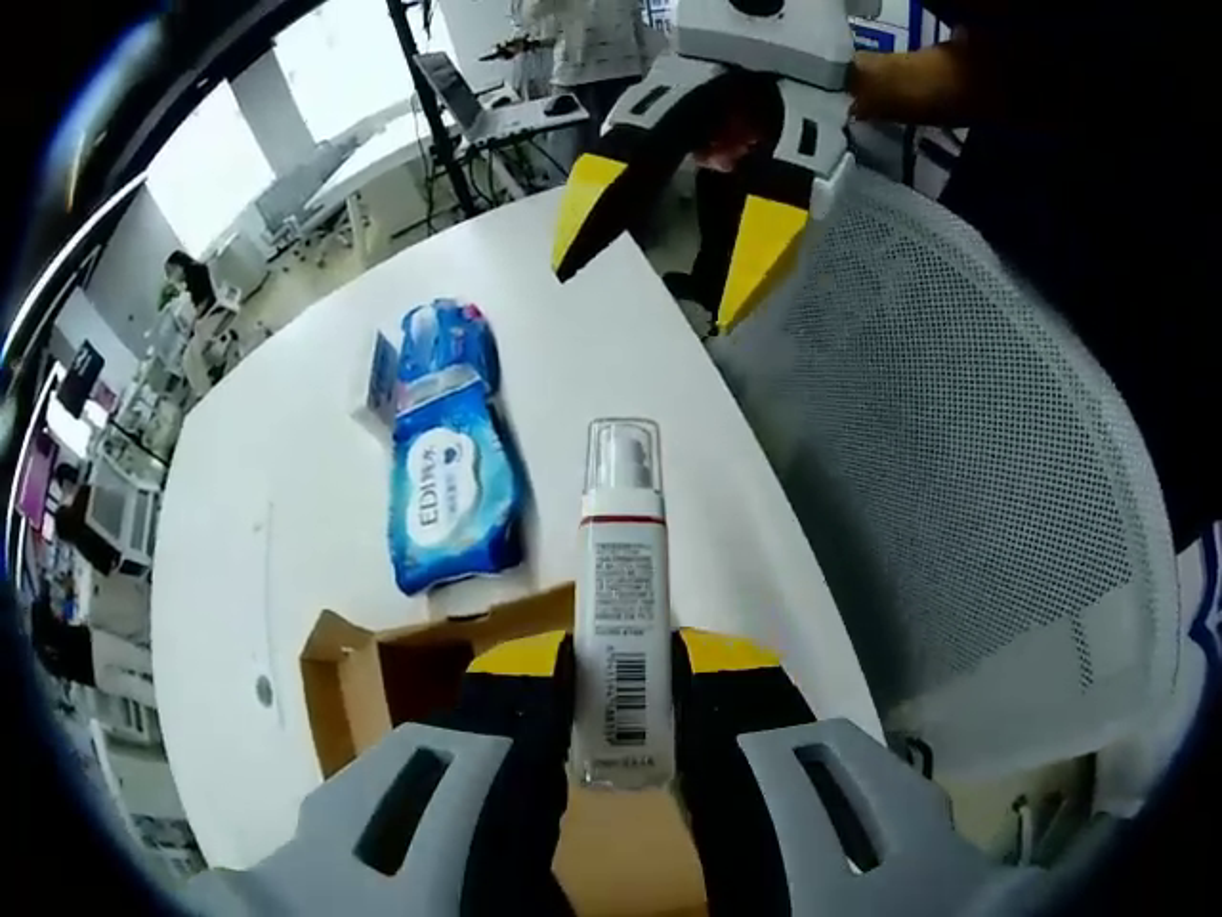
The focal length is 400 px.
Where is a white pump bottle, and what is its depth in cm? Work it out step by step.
Position in the image: (623, 574)
Edges: (575, 604), (669, 604)
Apparent size = 669 − 575 = 94 px
Real size ≈ 2.6 cm
Depth = focal length × real size / apparent size = 400 × 2.6 / 94 = 11.1 cm
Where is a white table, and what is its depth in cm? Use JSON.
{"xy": [287, 459], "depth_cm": 40.4}
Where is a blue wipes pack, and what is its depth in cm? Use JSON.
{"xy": [449, 470], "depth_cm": 31.2}
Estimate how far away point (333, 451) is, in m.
0.393
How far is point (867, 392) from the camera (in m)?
0.238
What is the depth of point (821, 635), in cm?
24.8
